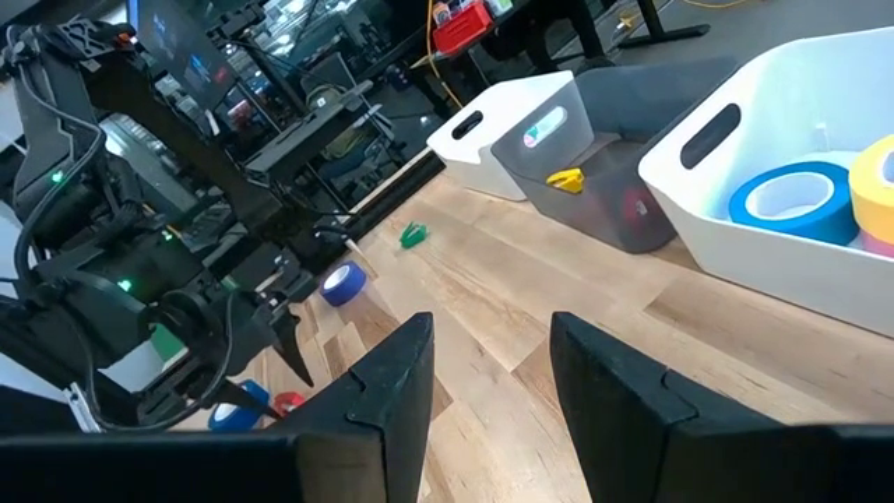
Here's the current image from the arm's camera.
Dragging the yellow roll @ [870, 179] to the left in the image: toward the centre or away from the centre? toward the centre
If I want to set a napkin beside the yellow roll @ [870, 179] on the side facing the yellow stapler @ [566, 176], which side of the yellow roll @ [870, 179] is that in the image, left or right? left
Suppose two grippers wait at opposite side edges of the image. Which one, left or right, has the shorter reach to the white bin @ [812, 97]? right
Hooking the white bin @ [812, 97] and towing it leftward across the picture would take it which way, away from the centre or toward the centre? toward the centre
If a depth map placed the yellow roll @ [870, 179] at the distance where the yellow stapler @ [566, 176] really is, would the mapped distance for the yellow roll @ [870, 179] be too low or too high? too high
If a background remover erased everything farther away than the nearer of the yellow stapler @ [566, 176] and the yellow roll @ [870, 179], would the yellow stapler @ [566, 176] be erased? yes
